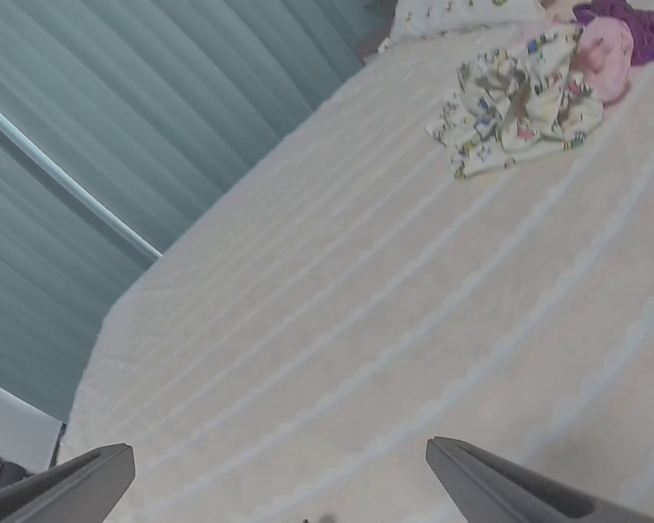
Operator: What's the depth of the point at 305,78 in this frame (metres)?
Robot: approx. 1.438 m
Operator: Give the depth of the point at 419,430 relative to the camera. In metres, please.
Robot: approx. 0.260 m
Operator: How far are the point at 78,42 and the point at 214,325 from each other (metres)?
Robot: approx. 1.418 m
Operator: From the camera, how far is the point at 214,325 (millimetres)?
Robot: approx. 583 mm
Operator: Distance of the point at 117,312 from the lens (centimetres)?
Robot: approx. 111.4 cm
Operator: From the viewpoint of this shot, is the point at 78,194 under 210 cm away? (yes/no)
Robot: yes
